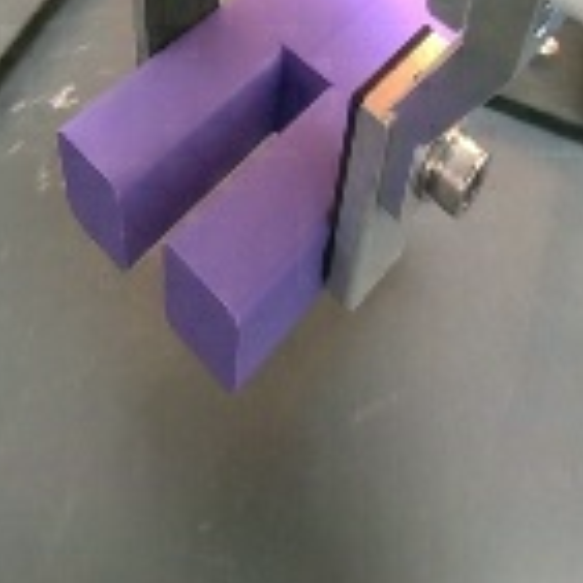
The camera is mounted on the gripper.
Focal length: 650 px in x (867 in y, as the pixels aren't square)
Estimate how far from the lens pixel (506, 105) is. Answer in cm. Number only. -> 25.9
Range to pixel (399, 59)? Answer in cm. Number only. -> 11.8
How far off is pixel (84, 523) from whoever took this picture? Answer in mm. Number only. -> 179
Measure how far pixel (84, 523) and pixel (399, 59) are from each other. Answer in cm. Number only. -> 12.7
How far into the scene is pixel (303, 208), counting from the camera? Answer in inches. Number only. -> 5.3
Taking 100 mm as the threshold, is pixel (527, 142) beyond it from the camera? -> yep
